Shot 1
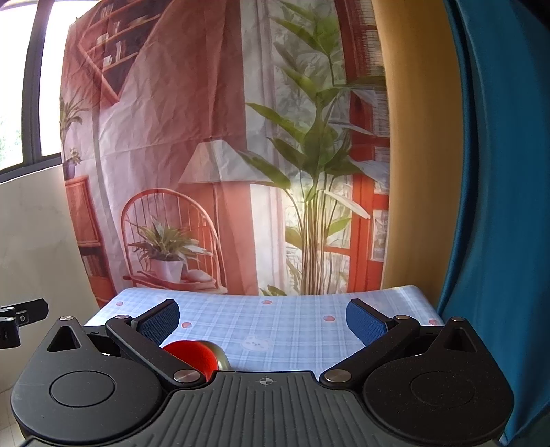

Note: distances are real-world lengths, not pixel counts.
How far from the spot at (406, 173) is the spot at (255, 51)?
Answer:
Looks like 553 mm.
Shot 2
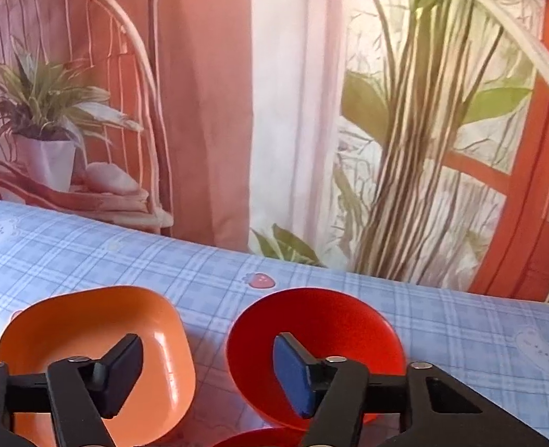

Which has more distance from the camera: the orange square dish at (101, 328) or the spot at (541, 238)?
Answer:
The spot at (541, 238), by depth.
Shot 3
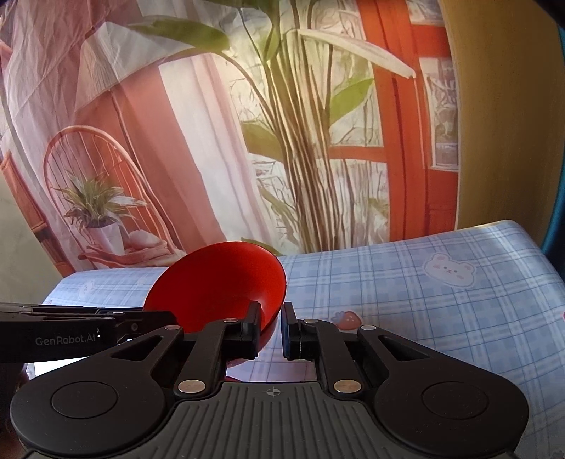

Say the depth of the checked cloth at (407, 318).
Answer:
Looks like 233 mm.
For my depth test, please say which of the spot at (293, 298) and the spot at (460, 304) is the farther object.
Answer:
Probably the spot at (293, 298).
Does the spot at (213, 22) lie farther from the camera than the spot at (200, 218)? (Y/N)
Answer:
N.
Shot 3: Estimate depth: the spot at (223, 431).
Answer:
I'd estimate 40 mm.
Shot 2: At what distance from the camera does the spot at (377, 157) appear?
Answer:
399 mm.
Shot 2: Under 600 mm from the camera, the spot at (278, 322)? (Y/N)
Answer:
Y.
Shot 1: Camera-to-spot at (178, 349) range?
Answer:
The camera is 429 mm from the spot at (178, 349).
